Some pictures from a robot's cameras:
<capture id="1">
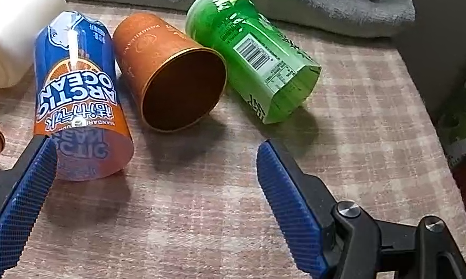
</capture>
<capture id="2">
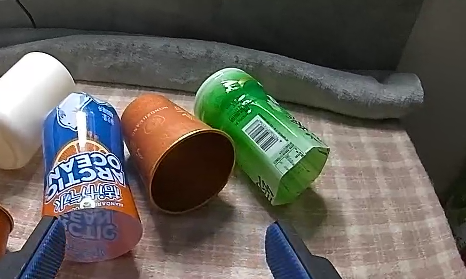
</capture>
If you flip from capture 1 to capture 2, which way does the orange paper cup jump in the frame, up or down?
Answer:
Down
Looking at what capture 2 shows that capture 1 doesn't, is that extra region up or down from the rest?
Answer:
Up
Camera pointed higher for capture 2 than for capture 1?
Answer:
Yes
